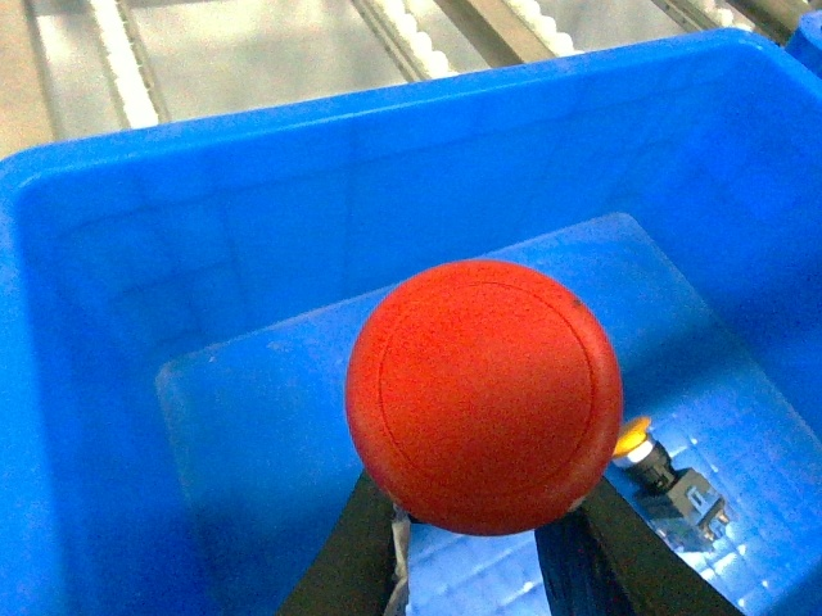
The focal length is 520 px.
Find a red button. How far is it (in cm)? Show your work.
Pixel: (484, 394)
Opposite edges: (346, 397), (622, 397)
Span in the image = 622 - 346 = 276 px
Real span ~ 3.6 cm
Depth = focal length * real span / span in the image = 520 * 3.6 / 276 = 6.8 cm
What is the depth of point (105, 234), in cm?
21.5
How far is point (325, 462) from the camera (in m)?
0.310
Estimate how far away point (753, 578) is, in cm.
31.9
